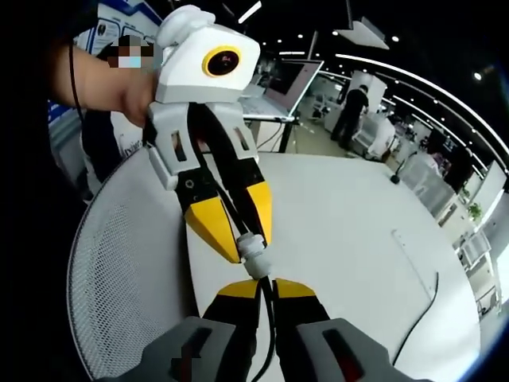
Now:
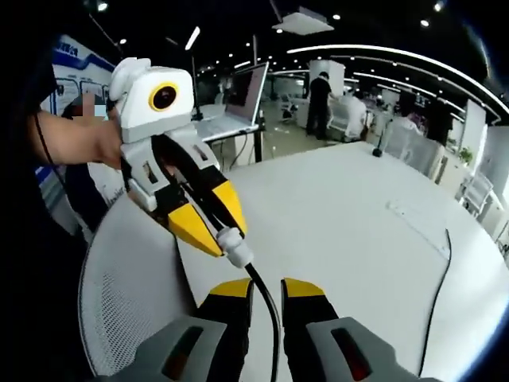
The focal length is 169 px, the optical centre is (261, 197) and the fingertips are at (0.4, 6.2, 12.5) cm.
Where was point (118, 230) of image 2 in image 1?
[128, 187]
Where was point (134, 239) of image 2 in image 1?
[142, 200]
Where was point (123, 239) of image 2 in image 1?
[131, 197]
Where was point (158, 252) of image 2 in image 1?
[163, 220]
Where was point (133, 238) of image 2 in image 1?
[141, 199]
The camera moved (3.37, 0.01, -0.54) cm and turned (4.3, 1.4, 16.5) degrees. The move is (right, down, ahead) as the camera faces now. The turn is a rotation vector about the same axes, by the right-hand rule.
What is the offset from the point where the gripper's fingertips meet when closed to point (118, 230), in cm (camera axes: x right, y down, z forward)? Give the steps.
In image 1: (128, 187)
Lens distortion: too large to triangulate
Estimated depth ~ 20.9 cm
Right of the camera ~ -24.4 cm
Down from the camera ~ 5.6 cm
From the fingertips = (right, down, depth) - fingertips = (-24.4, 5.6, 20.9) - (0.4, 6.2, 12.5) = (-24.8, -0.6, 8.4) cm
Between the fingers? no
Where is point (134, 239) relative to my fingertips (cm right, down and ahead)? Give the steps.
In image 1: (142, 200)
Lens distortion: too large to triangulate
Estimated depth ~ 23.5 cm
Right of the camera ~ -23.0 cm
Down from the camera ~ 7.4 cm
From the fingertips = (right, down, depth) - fingertips = (-23.0, 7.4, 23.5) - (0.4, 6.2, 12.5) = (-23.4, 1.2, 11.0) cm
Between the fingers? no
